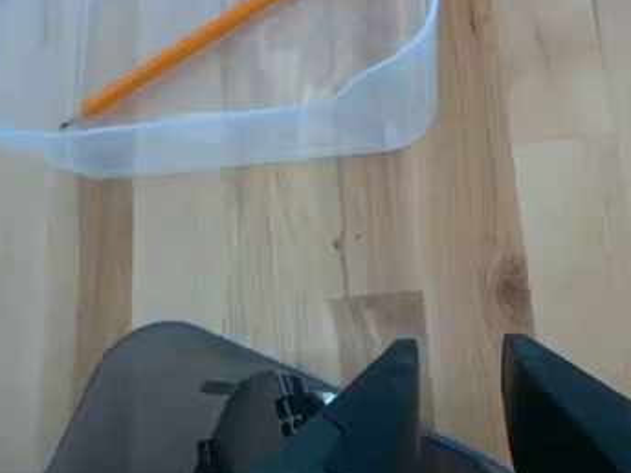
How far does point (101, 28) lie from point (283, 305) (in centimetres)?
17.7

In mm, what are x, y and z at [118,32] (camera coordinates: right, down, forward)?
(-98, -103, 322)

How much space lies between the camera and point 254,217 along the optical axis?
0.902 ft

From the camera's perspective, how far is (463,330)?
0.236 m

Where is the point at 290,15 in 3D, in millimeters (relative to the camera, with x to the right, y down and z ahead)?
(-11, -107, 296)

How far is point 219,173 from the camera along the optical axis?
0.285 meters

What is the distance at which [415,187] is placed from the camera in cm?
25.7

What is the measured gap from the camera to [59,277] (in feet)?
0.967

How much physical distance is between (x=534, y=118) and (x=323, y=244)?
0.107 meters

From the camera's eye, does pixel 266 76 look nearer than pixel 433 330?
No

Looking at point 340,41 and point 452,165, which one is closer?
point 452,165

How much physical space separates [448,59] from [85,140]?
157 millimetres

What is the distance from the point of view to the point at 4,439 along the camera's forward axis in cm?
28.2

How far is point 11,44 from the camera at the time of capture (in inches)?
13.33

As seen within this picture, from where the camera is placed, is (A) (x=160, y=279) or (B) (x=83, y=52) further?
(B) (x=83, y=52)

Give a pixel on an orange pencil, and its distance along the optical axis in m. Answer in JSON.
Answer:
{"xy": [217, 24], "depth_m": 0.298}

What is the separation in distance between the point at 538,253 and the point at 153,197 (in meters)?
0.177

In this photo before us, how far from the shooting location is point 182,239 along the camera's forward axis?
282 mm
